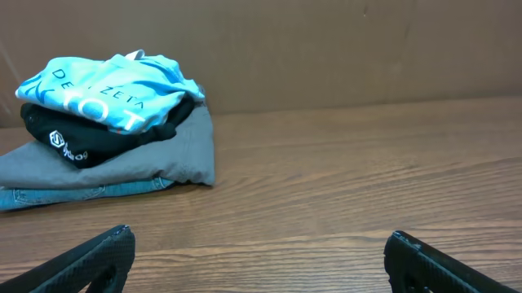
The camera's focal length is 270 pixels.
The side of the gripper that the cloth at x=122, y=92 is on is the left.
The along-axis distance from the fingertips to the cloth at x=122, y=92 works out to 29.1 cm.
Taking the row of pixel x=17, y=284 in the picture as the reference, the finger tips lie above it.
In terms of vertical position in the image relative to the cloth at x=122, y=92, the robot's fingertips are further down.
